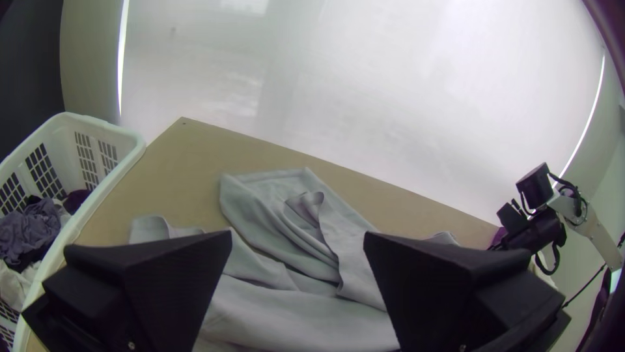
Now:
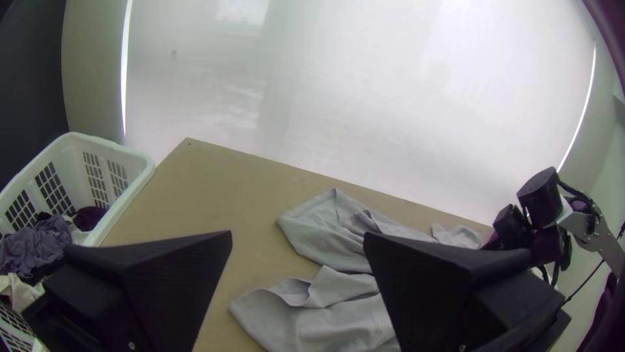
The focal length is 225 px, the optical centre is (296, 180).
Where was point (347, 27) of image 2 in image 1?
[357, 11]
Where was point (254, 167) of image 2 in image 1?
[251, 150]
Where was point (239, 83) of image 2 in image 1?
[241, 62]
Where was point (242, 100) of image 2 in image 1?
[242, 81]
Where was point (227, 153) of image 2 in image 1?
[223, 135]
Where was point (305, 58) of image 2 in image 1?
[311, 40]
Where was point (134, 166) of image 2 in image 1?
[125, 146]
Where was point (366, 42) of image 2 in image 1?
[376, 27]
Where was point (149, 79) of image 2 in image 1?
[147, 57]
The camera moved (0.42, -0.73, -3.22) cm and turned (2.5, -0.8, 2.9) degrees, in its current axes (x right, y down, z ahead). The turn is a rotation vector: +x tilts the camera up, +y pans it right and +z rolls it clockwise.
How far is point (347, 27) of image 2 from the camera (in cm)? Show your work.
In image 1: (357, 11)
Lens distortion: too large to triangulate
Estimated depth: about 44.2 cm
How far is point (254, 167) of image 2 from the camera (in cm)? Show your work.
In image 1: (251, 150)
Lens distortion: small
Corrected for the turn = (251, 150) rotated by (-2.5, 0.8, -2.9) degrees = (253, 162)
Shift in y = 162 - 167 = -5 px, too small to triangulate
Estimated depth: about 49.0 cm
